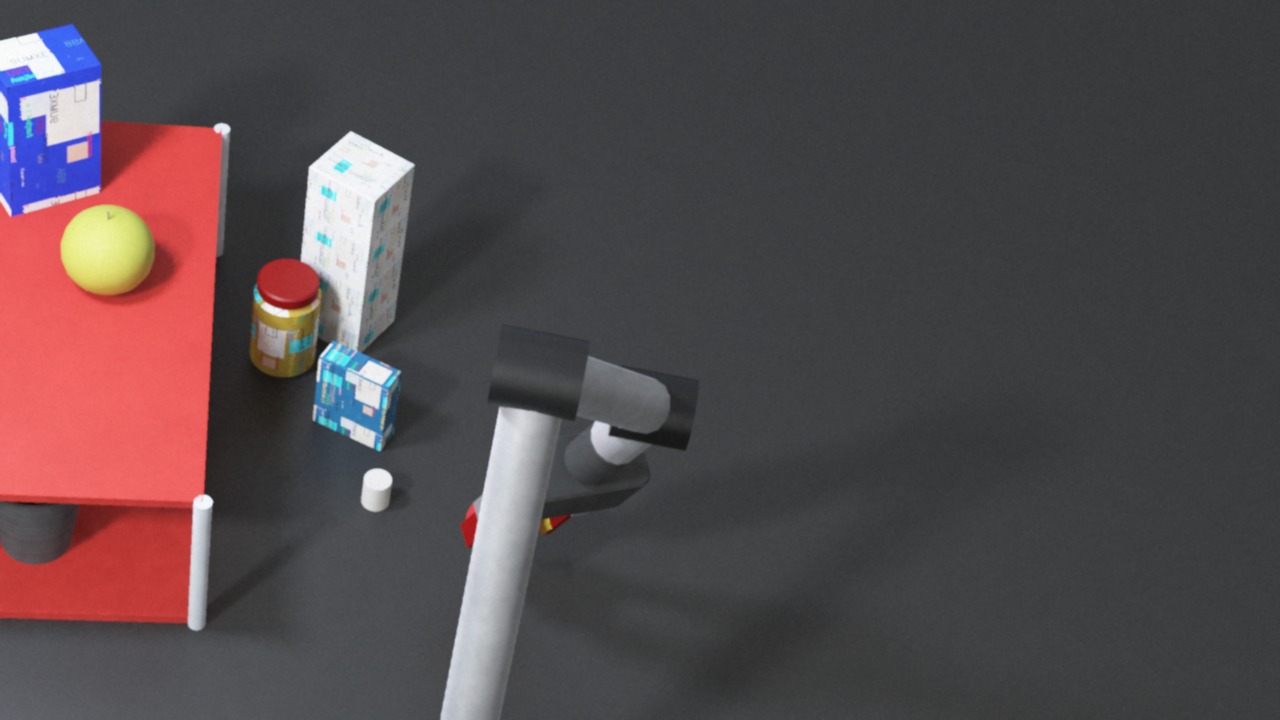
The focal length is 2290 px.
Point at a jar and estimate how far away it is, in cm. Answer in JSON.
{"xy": [285, 318], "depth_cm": 222.4}
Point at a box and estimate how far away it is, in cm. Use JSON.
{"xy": [48, 120], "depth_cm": 208.6}
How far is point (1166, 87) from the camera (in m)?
2.892
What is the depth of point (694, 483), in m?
2.286
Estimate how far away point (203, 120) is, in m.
2.539
